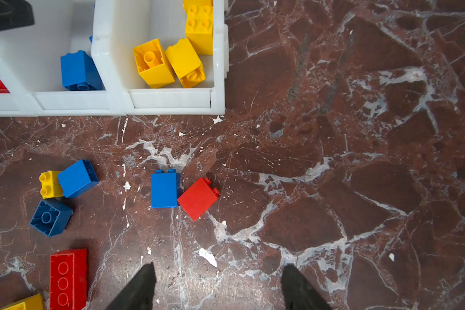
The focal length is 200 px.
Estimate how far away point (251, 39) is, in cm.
26.2
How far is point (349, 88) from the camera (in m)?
0.241
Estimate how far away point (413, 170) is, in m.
0.223
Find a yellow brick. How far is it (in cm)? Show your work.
Position in the image: (186, 64)
Edges: (174, 69), (198, 56)
Apparent size = √((198 − 174)² + (69 − 56)²) = 27 px
Actual size ≈ 3.2 cm
Depth = focal length × actual size ÷ apparent size = 200 × 3.2 ÷ 27 = 23.7 cm
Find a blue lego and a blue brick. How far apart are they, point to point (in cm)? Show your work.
Blue lego: pixel (77, 177), depth ≈ 25.1 cm
Blue brick: pixel (50, 219), depth ≈ 24.4 cm
Difference in the image plane ≈ 5.5 cm
Depth difference = 25.1 − 24.4 = 0.7 cm
Distance = √(difference in the image plane² + depth difference²) = √(5.5² + 0.7²) = 5.5 cm
